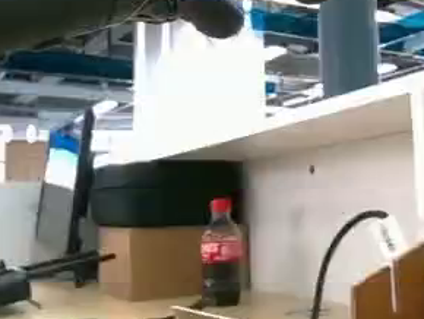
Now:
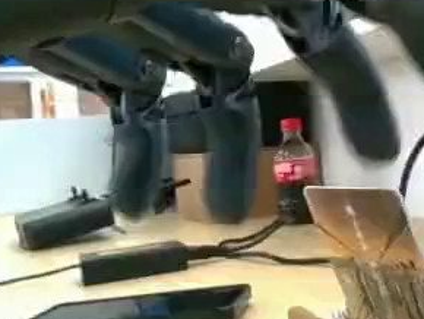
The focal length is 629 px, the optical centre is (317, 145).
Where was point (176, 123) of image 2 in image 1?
[105, 195]
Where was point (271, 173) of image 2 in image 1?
[197, 252]
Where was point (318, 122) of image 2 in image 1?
[249, 200]
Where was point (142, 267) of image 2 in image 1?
out of view
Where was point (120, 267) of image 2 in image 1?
out of view
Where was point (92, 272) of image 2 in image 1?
out of view
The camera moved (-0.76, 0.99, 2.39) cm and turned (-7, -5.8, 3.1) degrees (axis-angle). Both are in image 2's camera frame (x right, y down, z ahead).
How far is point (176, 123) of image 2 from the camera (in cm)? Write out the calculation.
Match in image 1: (105, 195)
Lens distortion: small
Corrected for the turn = (105, 195) rotated by (7, 5.8, -3.1) degrees = (175, 127)
Parallax in y = 127 - 123 = 4 px, too small to triangulate
Estimated depth ≈ 111.6 cm
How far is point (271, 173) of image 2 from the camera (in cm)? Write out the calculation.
Match in image 1: (197, 252)
Lens distortion: small
Corrected for the turn = (197, 252) rotated by (7, 5.8, -3.1) degrees = (267, 178)
Parallax in y = 178 - 173 = 5 px, too small to triangulate
Estimated depth ≈ 102.4 cm
